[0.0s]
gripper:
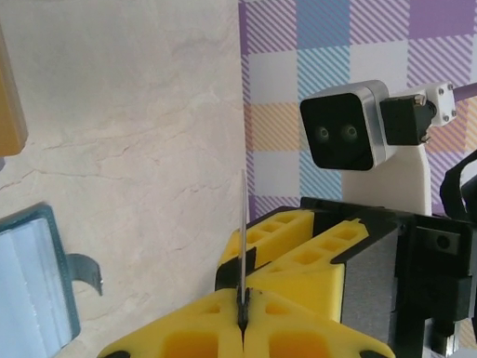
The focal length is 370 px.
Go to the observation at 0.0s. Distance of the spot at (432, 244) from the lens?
Estimated at 16.4 cm.

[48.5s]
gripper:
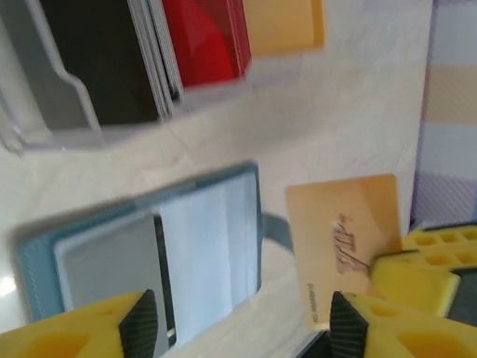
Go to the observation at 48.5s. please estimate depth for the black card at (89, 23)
Maybe 11.5 cm.

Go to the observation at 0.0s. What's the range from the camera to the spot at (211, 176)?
49.8 cm or so.

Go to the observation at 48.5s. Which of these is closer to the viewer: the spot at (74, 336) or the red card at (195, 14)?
That's the spot at (74, 336).

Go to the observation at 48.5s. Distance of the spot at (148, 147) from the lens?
It's roughly 19.5 cm from the lens.

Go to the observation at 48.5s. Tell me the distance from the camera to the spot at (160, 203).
The depth is 20.1 cm.

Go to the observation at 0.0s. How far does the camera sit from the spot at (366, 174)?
About 19.2 cm from the camera.

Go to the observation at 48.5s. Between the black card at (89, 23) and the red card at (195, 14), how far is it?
Roughly 3.9 cm.

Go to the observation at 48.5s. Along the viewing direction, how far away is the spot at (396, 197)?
Somewhere near 17.6 cm.

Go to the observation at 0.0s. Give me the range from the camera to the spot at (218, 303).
Depth: 8.1 cm.

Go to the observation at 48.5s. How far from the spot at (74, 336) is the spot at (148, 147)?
It's about 13.5 cm.

